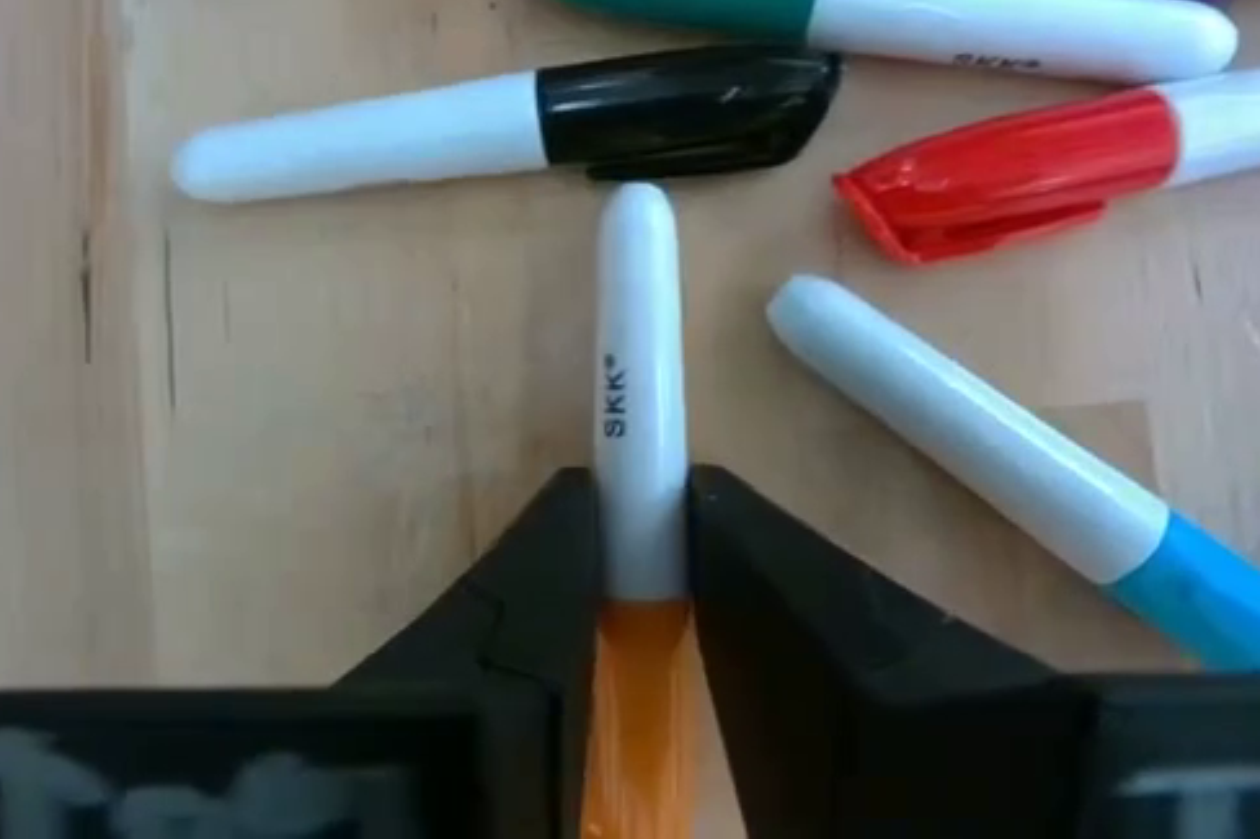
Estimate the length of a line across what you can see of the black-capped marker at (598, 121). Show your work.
True span ≈ 8.5 cm
Opposite edges: (173, 168), (832, 96)
Span in the image = sqrt((832 - 173)^2 + (168 - 96)^2) = 663 px
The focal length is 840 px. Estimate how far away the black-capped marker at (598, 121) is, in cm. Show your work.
Depth = focal length * true span / span in the image = 840 * 8.5 / 663 = 10.8 cm
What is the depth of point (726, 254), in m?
0.107
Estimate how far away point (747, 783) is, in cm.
8.4
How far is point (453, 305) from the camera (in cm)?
11.0
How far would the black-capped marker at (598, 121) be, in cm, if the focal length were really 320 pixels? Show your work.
Depth = focal length * true span / span in the image = 320 * 8.5 / 663 = 4.1 cm
